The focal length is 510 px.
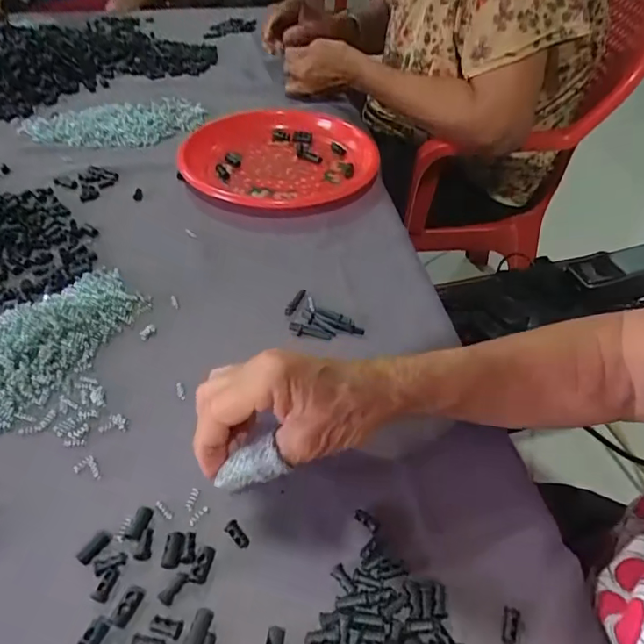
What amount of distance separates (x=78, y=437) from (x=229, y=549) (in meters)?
0.132

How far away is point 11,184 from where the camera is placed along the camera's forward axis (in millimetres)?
566

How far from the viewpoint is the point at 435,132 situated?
679mm

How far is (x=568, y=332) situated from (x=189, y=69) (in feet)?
2.414

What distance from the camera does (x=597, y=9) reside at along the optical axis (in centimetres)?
64.0

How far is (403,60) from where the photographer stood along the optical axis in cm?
73.4

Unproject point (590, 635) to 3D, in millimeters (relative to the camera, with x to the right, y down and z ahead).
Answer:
(141, 165, 270)

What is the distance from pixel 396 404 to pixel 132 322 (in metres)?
0.244

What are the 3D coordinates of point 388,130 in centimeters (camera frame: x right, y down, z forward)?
(10.5, -30.3, 81.3)

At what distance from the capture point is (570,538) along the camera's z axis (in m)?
0.402

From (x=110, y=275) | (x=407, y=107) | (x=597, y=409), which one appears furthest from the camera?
(x=407, y=107)

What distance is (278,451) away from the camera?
279 mm

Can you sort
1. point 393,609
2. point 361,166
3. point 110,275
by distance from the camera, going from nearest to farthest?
point 393,609
point 110,275
point 361,166

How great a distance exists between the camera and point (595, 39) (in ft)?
2.139

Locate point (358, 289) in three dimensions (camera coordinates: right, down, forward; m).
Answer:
(0.032, -0.028, 0.454)

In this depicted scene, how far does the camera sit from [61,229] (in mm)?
502

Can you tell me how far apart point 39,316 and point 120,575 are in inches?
8.19

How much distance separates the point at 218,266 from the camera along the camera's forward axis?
472 mm

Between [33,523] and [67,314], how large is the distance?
0.533ft

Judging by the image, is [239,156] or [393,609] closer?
[393,609]

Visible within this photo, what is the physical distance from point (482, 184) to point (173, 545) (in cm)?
69.0

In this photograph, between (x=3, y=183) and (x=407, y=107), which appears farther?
(x=407, y=107)

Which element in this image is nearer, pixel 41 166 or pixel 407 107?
pixel 41 166
